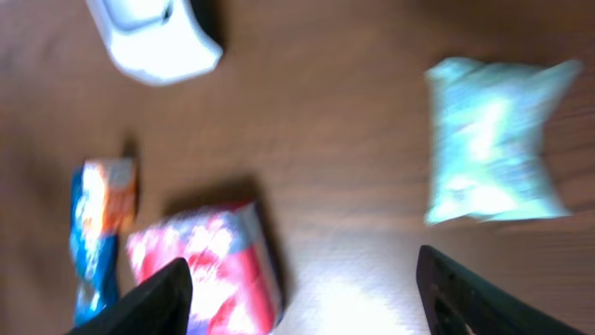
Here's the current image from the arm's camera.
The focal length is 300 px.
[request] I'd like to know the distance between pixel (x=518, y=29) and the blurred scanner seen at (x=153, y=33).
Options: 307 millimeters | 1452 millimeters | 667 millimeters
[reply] 307 millimeters
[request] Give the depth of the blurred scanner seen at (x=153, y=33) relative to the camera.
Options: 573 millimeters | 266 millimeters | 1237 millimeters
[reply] 266 millimeters
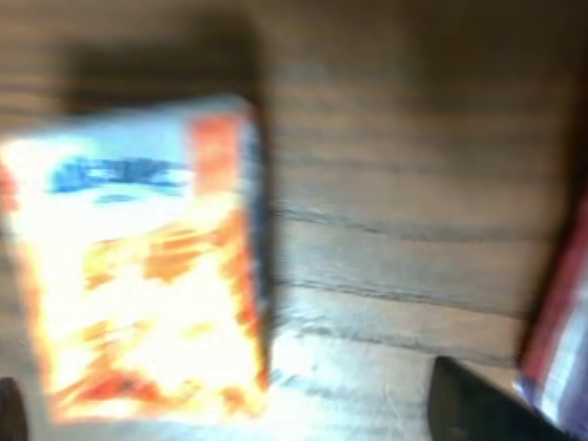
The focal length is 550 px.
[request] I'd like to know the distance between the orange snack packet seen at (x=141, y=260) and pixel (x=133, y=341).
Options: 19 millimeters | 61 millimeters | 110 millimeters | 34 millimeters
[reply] 19 millimeters
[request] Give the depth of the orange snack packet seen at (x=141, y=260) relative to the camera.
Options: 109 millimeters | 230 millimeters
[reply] 109 millimeters
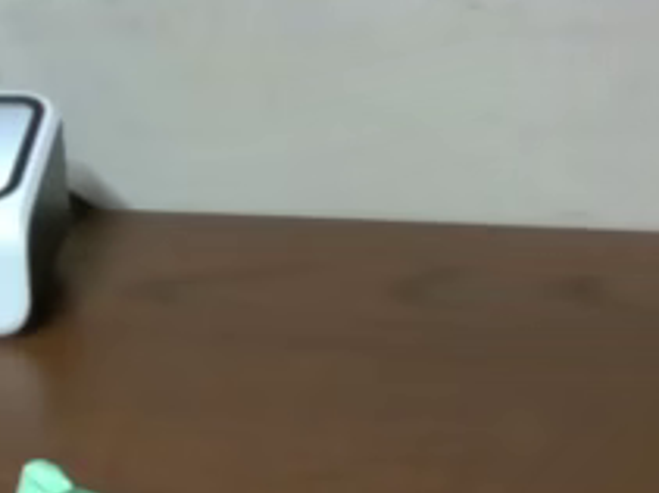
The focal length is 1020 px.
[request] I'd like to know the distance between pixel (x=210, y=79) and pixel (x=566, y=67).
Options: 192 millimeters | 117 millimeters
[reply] 192 millimeters
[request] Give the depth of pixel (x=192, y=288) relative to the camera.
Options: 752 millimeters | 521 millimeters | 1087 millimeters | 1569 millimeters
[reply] 521 millimeters
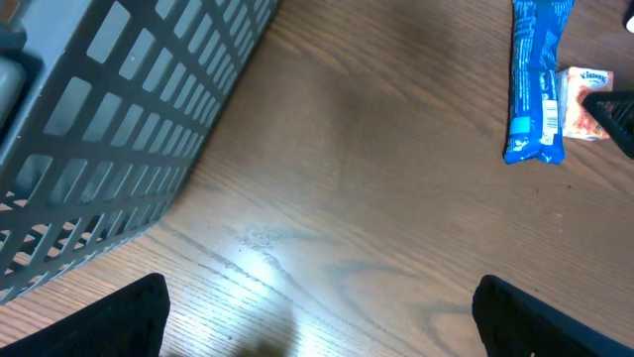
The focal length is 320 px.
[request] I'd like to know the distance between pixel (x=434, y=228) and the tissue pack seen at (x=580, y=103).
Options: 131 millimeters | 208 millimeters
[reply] 208 millimeters
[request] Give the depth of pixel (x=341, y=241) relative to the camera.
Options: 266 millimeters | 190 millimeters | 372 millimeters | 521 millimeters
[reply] 372 millimeters
